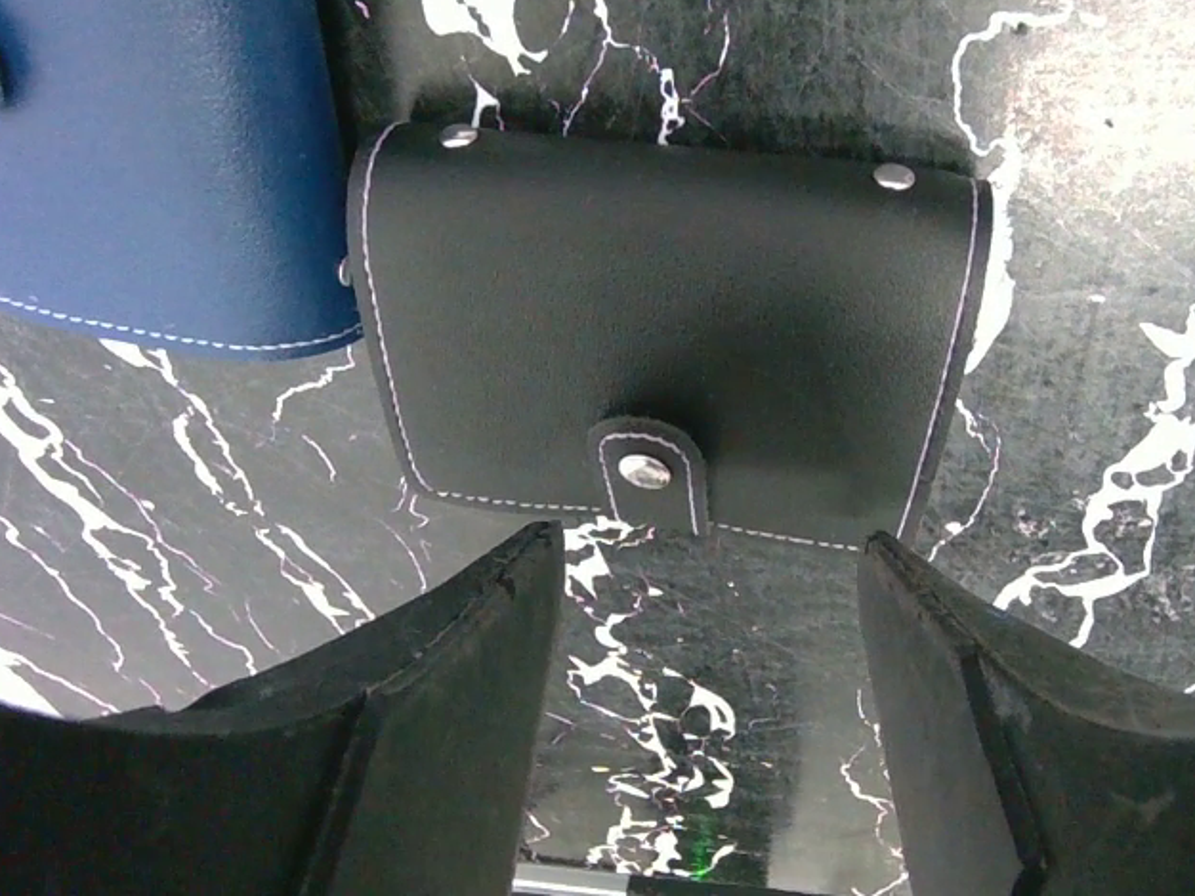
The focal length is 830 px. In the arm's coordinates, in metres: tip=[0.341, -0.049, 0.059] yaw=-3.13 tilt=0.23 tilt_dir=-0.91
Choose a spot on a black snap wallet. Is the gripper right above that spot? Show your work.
Black snap wallet: pixel (670, 321)
Where the gripper would land: (716, 498)
Error right in the picture ≈ -0.009 m
Error up in the picture ≈ 0.037 m
Picture right, in the arm's axes = (cos(yaw), sin(yaw)) = (cos(-3.13), sin(-3.13)) = (-1.000, -0.012)
Picture up, in the arm's axes = (-sin(yaw), cos(yaw)) = (0.012, -1.000)
Move = error right * picture right + error up * picture up = -0.009 * (-1.000, -0.012) + 0.037 * (0.012, -1.000) = (0.009, -0.037) m
New position = tip + move = (0.341, -0.049) + (0.009, -0.037) = (0.350, -0.086) m
Length of the move = sqrt(0.009^2 + (-0.037)^2) = 0.038 m
Lined up (within 0.02 m)? 0.038 >= 0.02, so no
